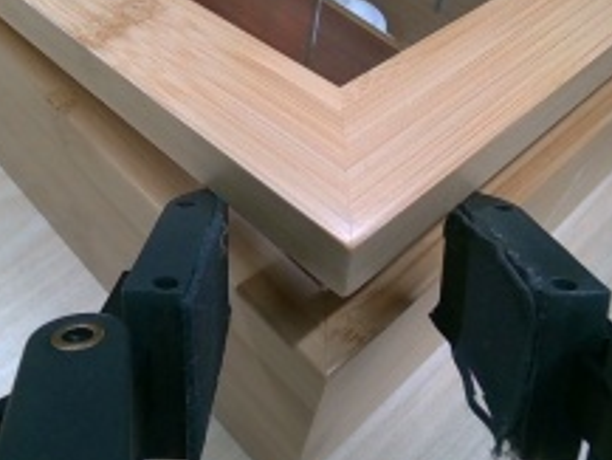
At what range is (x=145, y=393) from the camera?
7.3cm

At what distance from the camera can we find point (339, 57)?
173 mm

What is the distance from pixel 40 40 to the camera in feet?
0.38

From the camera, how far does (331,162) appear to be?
84 mm

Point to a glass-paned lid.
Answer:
[353,153]

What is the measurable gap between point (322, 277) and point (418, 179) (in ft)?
0.06

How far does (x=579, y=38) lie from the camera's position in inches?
4.22

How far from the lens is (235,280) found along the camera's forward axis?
93 millimetres

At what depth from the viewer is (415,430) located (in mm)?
174

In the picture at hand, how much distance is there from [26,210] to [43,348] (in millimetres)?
155

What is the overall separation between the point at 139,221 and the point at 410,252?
0.174 ft

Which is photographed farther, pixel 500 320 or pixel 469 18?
pixel 469 18

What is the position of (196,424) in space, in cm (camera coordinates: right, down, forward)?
(-1.3, 2.4, 7.5)

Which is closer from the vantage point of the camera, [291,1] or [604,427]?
[604,427]

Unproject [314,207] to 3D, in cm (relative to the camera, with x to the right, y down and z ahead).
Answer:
(0.1, -0.3, 7.9)

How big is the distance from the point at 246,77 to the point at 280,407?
5.7 cm

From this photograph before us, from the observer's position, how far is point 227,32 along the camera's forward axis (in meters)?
0.10

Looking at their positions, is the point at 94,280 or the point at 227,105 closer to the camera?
the point at 227,105
